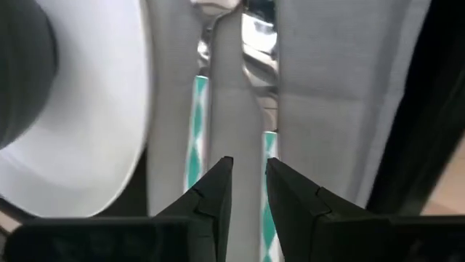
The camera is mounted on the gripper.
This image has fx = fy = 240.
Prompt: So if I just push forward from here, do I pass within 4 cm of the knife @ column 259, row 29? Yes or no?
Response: No.

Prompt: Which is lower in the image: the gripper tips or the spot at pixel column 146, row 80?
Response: In the image, the gripper tips appear lower than the spot at pixel column 146, row 80.

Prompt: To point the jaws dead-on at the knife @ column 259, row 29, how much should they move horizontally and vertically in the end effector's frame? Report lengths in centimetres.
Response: The sideways and vertical offset from the gripper's axis to the knife @ column 259, row 29 is 0.2 cm right and 6.1 cm up.

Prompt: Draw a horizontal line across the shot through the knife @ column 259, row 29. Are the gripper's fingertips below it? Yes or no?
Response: Yes.

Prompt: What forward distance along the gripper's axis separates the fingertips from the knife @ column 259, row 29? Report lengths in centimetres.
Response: The approach-axis offset between the TCP and the knife @ column 259, row 29 is 1.9 cm.

